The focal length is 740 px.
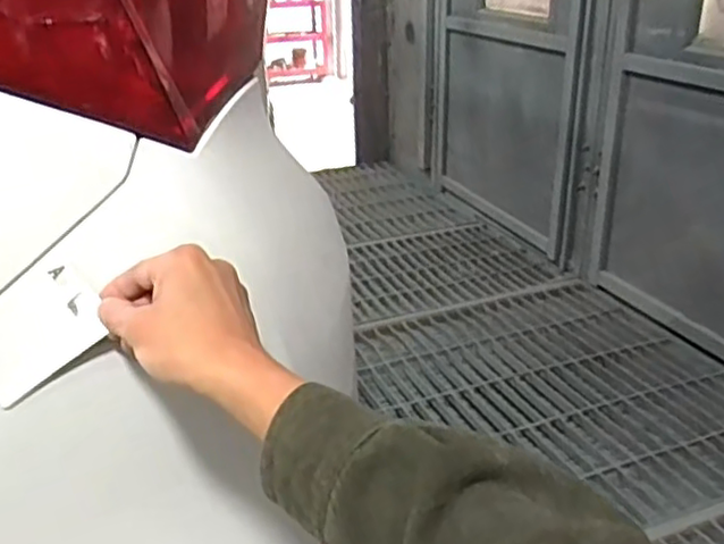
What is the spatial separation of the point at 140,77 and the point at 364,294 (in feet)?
5.627

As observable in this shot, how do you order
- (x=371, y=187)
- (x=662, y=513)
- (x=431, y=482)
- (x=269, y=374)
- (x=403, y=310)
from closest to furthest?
(x=431, y=482) → (x=269, y=374) → (x=662, y=513) → (x=403, y=310) → (x=371, y=187)

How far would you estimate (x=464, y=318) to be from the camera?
6.651 feet

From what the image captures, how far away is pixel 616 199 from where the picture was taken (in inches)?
78.75

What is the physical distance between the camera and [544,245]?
92.70 inches

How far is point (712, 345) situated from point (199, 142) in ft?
5.195

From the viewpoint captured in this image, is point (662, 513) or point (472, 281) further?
point (472, 281)

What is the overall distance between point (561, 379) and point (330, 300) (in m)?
1.171

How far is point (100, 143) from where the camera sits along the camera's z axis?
58.9cm

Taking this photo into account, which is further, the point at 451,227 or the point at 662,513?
the point at 451,227

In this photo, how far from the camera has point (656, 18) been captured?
173.0 cm

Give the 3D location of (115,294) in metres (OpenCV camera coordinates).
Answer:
(-0.158, 0.015, 0.474)

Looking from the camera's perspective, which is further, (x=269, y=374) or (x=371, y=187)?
(x=371, y=187)

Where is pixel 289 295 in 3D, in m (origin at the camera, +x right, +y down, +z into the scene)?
(-0.061, 0.020, 0.624)

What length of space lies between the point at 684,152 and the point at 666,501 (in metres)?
0.818

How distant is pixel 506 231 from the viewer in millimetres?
2533

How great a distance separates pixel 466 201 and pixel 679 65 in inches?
44.23

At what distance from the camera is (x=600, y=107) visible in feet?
6.431

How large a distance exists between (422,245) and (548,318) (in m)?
0.607

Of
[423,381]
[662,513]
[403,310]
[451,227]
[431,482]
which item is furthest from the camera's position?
[451,227]

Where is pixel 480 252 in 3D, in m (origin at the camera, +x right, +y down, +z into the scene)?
(0.387, -0.063, 2.409)

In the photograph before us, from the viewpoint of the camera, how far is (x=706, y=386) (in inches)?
65.98

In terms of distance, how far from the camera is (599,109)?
6.450 ft
